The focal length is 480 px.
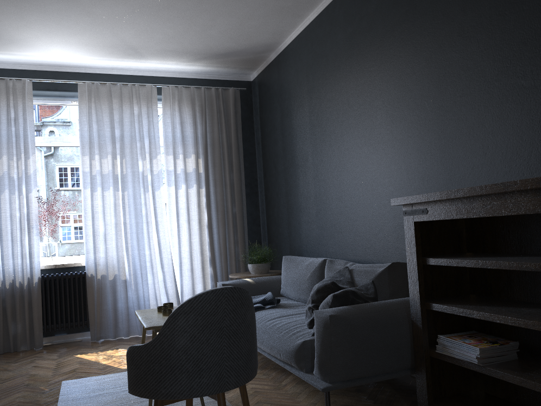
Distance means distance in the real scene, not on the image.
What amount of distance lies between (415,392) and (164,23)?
12.1 feet

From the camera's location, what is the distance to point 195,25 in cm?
453

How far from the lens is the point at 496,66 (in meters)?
2.52

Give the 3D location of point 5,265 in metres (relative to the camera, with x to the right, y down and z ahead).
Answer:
(-2.65, 0.62, 4.79)

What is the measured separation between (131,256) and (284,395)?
2804 mm

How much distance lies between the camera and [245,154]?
19.7 feet

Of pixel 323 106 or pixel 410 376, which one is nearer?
pixel 410 376

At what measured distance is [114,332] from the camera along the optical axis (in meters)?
5.09

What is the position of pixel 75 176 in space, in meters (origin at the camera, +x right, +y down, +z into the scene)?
(-2.23, -0.30, 5.49)

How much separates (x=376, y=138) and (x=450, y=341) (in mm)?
1682

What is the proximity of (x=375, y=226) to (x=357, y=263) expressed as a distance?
1.37 ft

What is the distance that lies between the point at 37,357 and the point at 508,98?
441 centimetres

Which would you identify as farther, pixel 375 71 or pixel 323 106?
pixel 323 106

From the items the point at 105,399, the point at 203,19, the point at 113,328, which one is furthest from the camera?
the point at 113,328

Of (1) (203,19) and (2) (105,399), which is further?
(1) (203,19)

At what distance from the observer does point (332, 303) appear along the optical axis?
8.85 feet

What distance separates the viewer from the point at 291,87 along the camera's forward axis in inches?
195

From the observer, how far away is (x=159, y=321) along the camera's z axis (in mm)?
2841

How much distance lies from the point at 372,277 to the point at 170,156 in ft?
10.5

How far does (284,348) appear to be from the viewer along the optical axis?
2872 mm

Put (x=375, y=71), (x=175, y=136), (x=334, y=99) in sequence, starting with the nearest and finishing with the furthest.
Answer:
(x=375, y=71), (x=334, y=99), (x=175, y=136)

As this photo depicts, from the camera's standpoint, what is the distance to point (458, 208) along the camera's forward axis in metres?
2.21

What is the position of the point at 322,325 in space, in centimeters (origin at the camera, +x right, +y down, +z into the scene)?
(27, 64, 251)
